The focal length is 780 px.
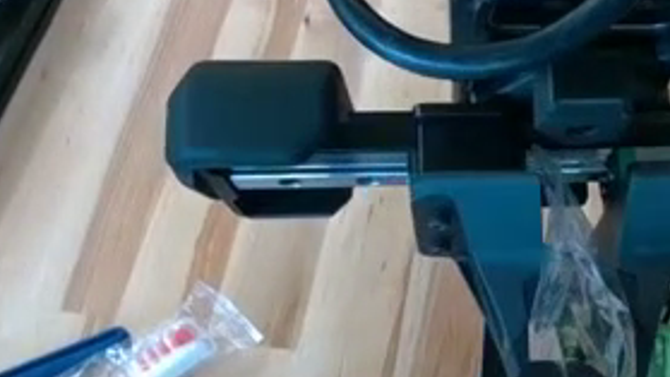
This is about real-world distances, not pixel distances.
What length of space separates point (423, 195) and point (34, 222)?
29.8cm

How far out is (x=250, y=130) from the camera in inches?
7.20

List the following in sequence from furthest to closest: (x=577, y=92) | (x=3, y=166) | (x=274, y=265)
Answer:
(x=3, y=166), (x=274, y=265), (x=577, y=92)

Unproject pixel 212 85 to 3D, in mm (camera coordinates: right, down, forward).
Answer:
(-26, -23, 188)

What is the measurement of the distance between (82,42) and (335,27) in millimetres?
144

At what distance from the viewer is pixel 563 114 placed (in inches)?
6.65

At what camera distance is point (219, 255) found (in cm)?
40.4

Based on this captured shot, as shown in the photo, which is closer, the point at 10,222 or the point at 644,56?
the point at 644,56

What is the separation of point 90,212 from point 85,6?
5.91 inches

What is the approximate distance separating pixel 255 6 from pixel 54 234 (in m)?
0.18

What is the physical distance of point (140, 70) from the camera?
18.90 inches

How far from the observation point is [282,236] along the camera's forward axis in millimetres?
407

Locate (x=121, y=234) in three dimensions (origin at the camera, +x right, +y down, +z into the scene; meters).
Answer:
(-0.104, 0.024, 0.417)

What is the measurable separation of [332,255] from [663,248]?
23.6cm

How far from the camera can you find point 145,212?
0.42m

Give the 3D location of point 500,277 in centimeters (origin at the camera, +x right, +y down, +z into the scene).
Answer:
(4.0, 2.1, 18.3)

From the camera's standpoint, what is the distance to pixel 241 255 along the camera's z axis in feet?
1.32

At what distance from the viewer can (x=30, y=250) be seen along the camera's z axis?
0.42 m

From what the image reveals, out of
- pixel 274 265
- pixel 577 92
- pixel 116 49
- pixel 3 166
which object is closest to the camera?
pixel 577 92

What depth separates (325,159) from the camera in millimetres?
197

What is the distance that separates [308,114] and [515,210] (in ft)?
0.17

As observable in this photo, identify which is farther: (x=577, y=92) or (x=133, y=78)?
(x=133, y=78)
